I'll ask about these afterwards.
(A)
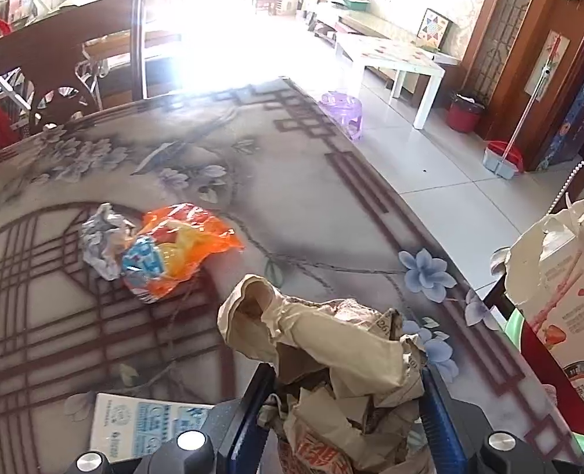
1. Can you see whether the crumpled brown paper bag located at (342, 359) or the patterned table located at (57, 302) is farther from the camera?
The patterned table
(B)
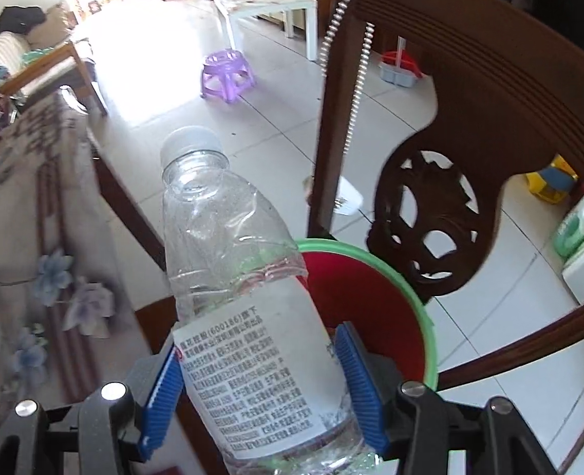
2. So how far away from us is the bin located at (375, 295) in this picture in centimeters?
36.4 centimetres
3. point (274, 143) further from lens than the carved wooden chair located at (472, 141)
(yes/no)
Yes
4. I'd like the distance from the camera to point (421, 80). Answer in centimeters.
168.4 centimetres
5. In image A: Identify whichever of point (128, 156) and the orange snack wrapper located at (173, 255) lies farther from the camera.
Point (128, 156)
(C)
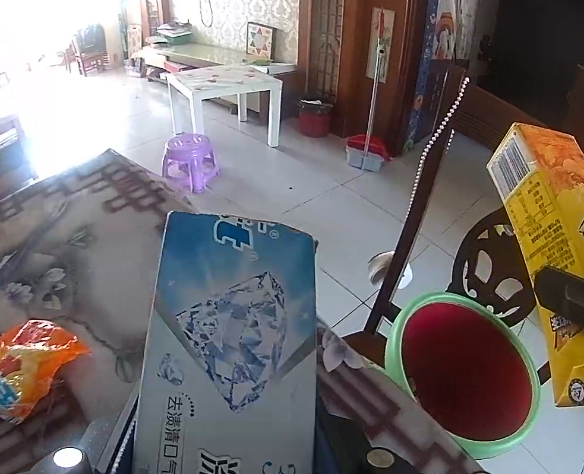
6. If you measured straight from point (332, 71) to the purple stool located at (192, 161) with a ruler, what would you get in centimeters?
118.5 centimetres
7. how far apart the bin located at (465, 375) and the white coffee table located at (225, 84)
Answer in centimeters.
183.4 centimetres
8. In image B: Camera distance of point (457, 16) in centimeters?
18.9 centimetres
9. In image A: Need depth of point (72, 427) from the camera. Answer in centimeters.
20.9 centimetres
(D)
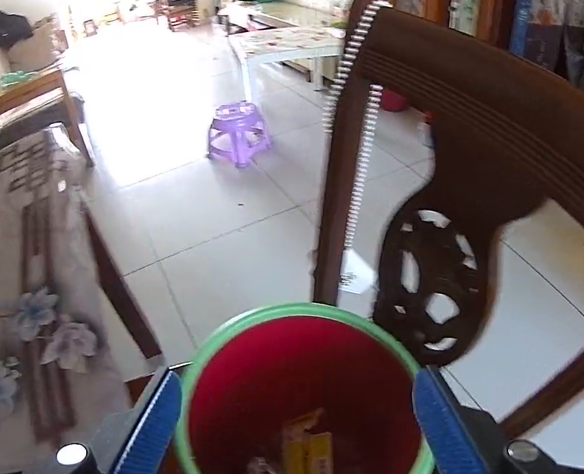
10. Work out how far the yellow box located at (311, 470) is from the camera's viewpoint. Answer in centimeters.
46.8 centimetres
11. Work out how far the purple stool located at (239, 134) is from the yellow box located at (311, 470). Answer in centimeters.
156.0 centimetres
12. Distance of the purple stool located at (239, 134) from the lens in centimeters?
179.4 centimetres
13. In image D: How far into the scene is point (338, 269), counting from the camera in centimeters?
57.8 centimetres
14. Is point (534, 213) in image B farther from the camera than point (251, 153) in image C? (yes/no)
No
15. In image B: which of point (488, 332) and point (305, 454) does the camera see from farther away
Point (488, 332)
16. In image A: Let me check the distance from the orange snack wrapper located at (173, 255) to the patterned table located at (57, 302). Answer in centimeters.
14.5 centimetres
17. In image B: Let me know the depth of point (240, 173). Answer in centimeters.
130.0 centimetres
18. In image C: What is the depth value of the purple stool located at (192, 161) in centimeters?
174.9 centimetres
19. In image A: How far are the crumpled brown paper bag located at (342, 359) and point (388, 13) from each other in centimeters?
353.9 centimetres
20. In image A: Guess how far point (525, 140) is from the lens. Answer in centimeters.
182.7 centimetres
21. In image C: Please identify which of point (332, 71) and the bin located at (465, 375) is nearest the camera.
The bin located at (465, 375)
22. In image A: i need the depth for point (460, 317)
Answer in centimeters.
29.5 centimetres
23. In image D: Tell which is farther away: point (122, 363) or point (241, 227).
Point (241, 227)
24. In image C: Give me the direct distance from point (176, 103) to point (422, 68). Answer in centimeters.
165.8 centimetres
